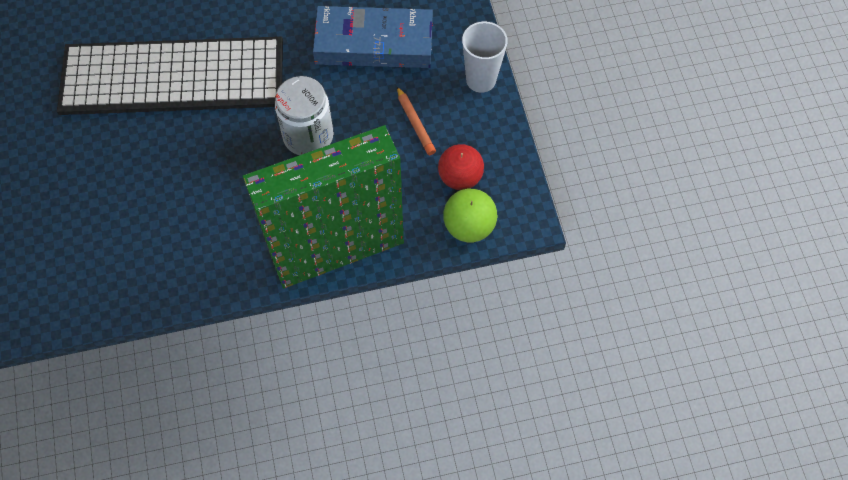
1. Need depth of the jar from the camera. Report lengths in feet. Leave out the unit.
4.8
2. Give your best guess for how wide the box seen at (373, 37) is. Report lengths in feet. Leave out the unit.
0.3
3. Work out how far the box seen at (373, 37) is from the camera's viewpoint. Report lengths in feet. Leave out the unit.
5.3
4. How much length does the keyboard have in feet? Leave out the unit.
1.2
